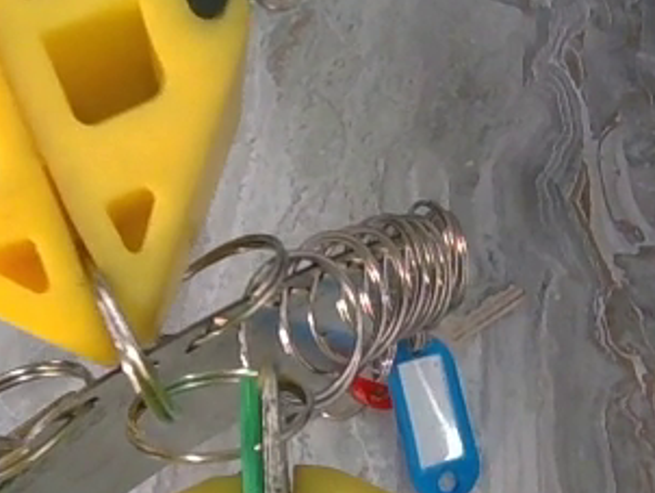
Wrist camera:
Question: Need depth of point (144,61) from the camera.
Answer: around 8.9 cm

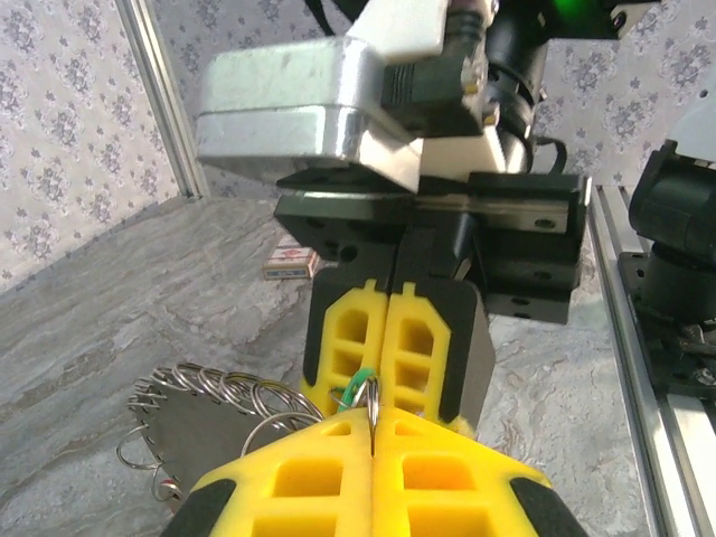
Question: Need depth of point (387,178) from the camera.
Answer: around 10.4 cm

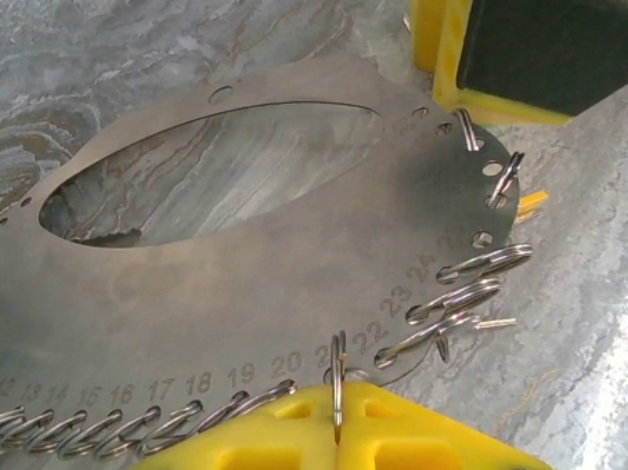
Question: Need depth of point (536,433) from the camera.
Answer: around 15.9 cm

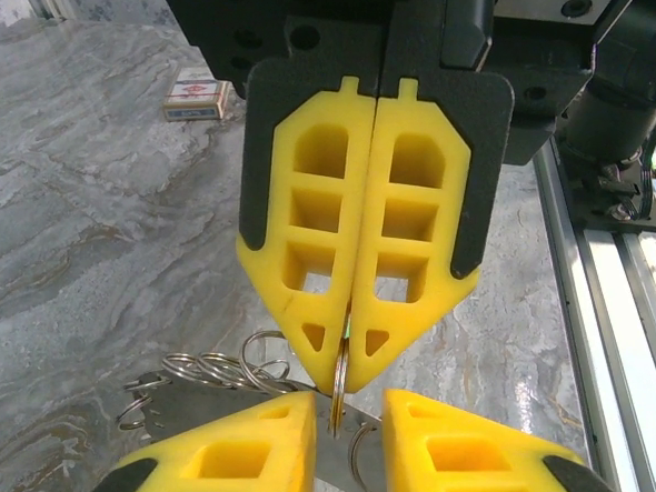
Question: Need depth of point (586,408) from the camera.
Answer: around 25.1 cm

